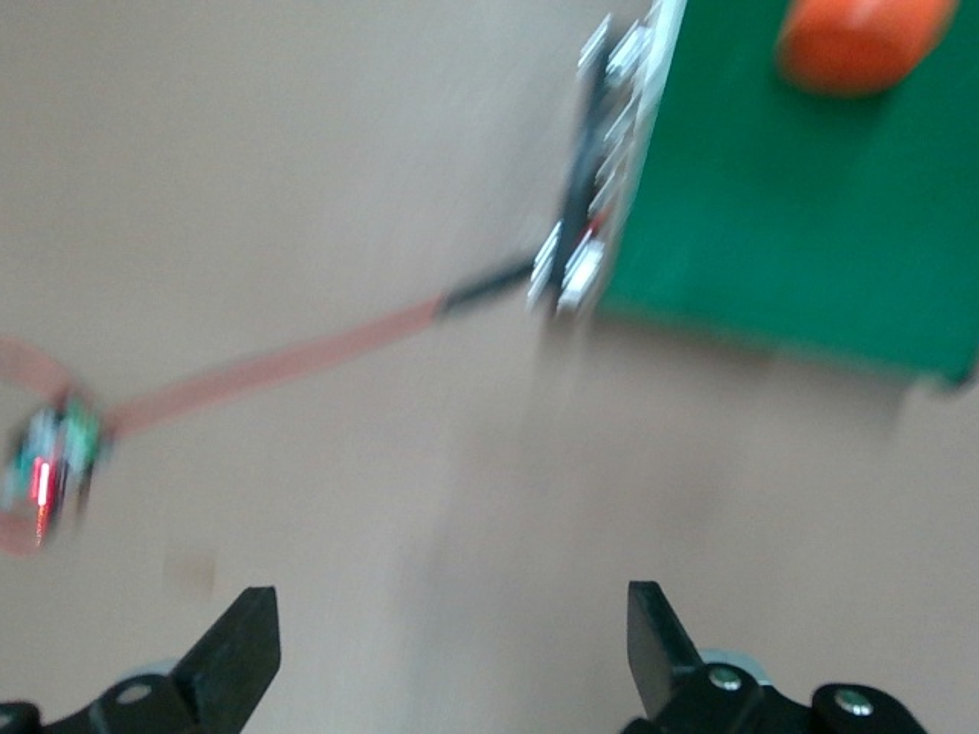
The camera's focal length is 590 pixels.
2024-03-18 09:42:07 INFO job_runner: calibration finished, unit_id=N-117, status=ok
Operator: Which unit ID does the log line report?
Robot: The log line reports unit ID N-117.
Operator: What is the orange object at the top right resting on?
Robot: The orange object is resting on a flat green surface.
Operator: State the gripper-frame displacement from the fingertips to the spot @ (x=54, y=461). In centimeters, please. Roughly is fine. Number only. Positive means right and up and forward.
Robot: [-22, 0, 15]
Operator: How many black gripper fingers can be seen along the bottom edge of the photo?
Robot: Two black gripper fingers can be seen.
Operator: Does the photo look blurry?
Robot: Yes, the photo looks blurry.
